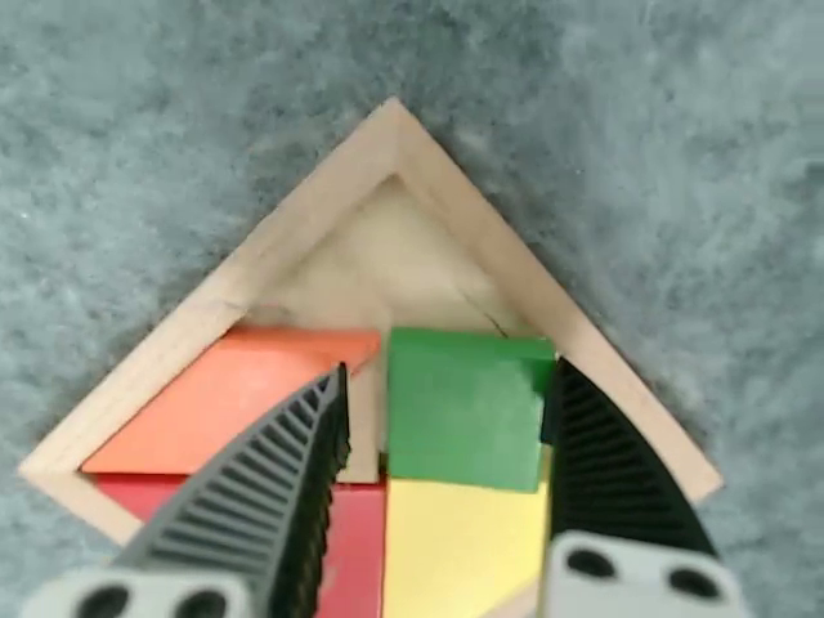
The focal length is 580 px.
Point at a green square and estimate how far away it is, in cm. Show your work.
Position in the image: (468, 392)
Opposite edges: (459, 482), (473, 333)
Size in pixels = √((473 − 459)² + (482 − 333)²) = 150 px
Real size ≈ 3.5 cm
Distance = focal length × real size / size in pixels = 580 × 3.5 / 150 = 13.5 cm
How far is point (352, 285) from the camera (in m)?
0.13
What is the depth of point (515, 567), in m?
0.14
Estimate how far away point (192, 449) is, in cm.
13.2
